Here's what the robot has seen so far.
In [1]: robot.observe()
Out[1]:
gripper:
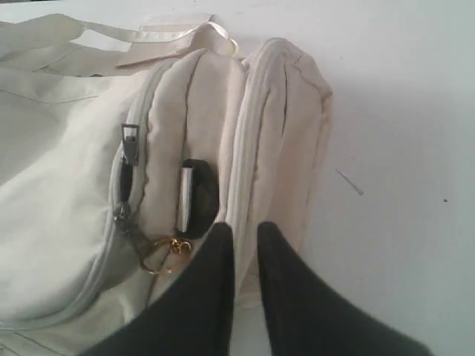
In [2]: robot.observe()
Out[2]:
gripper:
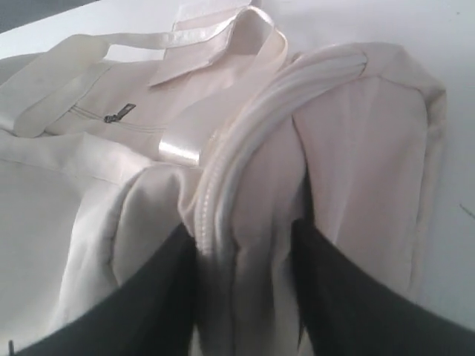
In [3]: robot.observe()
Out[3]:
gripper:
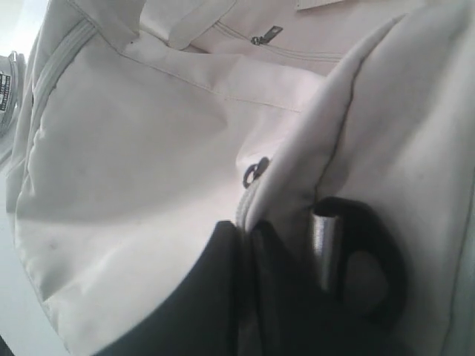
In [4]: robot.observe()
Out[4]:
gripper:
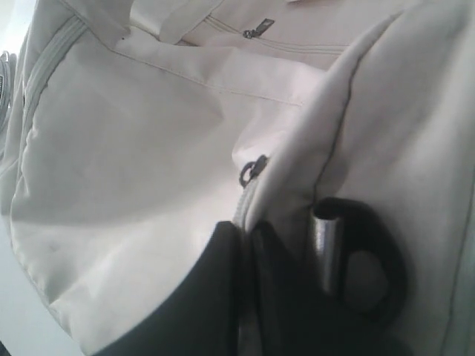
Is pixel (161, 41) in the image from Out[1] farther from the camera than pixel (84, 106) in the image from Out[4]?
yes
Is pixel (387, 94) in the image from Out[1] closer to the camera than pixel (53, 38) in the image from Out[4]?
no
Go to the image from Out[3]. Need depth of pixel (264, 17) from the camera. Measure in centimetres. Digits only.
38.3
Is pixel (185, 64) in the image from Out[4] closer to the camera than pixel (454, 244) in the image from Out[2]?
no
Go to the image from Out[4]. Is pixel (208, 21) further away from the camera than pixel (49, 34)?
yes
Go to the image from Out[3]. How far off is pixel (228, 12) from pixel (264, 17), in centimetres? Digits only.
3.9
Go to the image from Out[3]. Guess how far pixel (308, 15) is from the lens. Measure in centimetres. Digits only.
36.1
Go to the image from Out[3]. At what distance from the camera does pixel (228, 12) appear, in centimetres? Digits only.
39.1
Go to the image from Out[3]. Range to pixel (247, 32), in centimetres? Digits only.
37.7
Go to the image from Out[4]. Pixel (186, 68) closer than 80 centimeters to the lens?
yes
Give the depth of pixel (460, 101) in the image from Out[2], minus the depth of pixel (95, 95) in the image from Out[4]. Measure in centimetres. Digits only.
-7.9
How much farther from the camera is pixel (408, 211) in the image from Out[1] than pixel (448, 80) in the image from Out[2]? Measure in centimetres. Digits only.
8.7
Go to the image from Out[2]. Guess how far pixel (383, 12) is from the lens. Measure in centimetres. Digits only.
31.4
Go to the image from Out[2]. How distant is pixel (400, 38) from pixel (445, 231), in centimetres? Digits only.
15.7
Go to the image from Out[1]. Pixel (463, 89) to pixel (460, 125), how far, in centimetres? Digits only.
4.5
